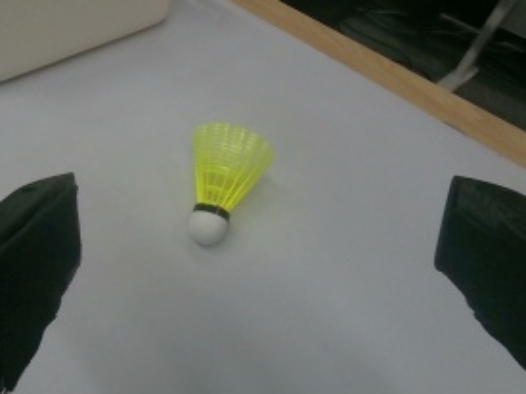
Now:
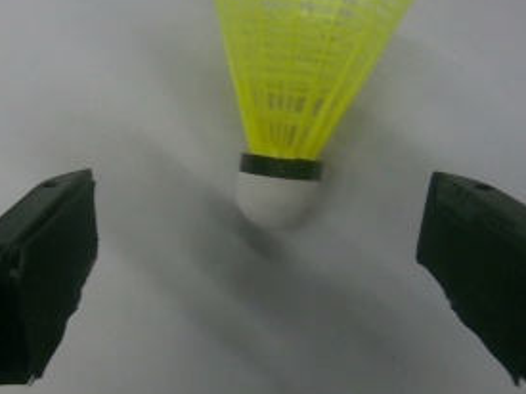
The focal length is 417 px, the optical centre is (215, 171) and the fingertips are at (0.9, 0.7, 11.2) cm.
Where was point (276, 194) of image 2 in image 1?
[208, 221]
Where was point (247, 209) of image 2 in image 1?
[193, 229]
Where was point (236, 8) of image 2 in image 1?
[200, 142]
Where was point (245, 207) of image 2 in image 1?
[192, 228]
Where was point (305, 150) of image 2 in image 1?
[223, 204]
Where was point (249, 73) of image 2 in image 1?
[203, 169]
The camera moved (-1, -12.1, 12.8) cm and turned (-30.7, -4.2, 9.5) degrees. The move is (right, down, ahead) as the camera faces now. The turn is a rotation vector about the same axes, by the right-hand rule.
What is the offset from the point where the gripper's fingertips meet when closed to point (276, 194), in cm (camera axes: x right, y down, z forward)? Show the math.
Same point in image 1: (208, 221)
Lens distortion: small
With the camera's turn undone = (208, 221) rotated by (30.7, 4.2, -9.5) degrees = (229, -15)
Shift in y = -15 - 194 = -209 px
Pixels from centre = -15 - 171 = -186 px
Depth = (focal length * move down - pixels from centre * move ahead) / shift = (417 * (-12.1) - (-186) * 12.8) / (-209) = (-5045.7 - (-2380.8)) / (-209) = -2664.9 / (-209) = 12.8 cm
Right of the camera = (x - centre x) * depth / focal length = (276 - 215) * 12.8 / 417 = 1.9 cm
Down from the camera = (y - centre y) * depth / focal length = (194 - 171) * 12.8 / 417 = 0.7 cm
Offset = (right, down, depth) - fingertips = (1.9, 0.7, 12.8) - (0.9, 0.7, 11.2) = (1.0, 0.0, 1.6) cm
Would the fingertips close on that exact spot? maybe
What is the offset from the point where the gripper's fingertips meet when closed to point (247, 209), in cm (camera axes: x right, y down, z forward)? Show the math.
Same point in image 1: (193, 229)
Lens distortion: small
With the camera's turn undone = (193, 229) rotated by (30.7, 4.2, -9.5) degrees = (214, -3)
Shift in y = -3 - 209 = -212 px
Pixels from centre = -3 - 171 = -174 px
Depth = (focal length * move down - pixels from centre * move ahead) / shift = (417 * (-12.1) - (-174) * 12.8) / (-212) = (-5045.7 - (-2227.2)) / (-212) = -2818.5 / (-212) = 13.3 cm
Right of the camera = (x - centre x) * depth / focal length = (247 - 215) * 13.3 / 417 = 1.0 cm
Down from the camera = (y - centre y) * depth / focal length = (209 - 171) * 13.3 / 417 = 1.2 cm
Offset = (right, down, depth) - fingertips = (1.0, 1.2, 13.3) - (0.9, 0.7, 11.2) = (0.1, 0.5, 2.1) cm
Would the fingertips close on that exact spot? no
